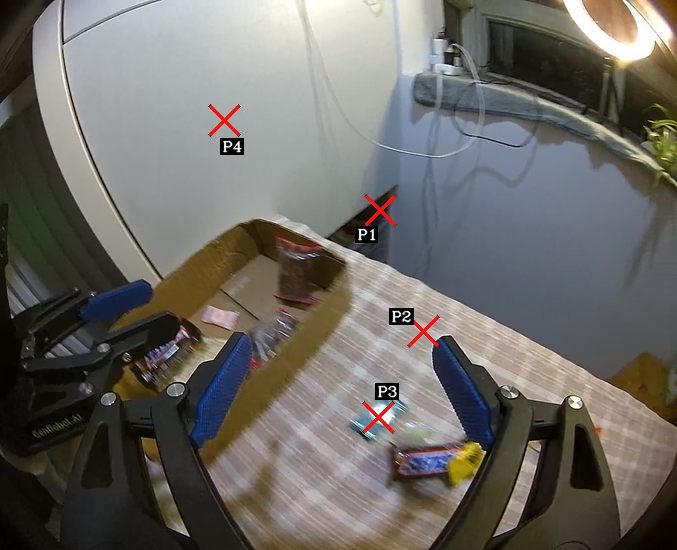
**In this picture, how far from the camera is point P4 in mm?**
around 284 mm

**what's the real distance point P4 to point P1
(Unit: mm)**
around 571 mm

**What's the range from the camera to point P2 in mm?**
around 253 mm

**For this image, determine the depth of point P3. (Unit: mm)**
around 193 mm

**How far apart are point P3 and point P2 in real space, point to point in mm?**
around 101 mm

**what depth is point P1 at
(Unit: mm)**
around 782 mm

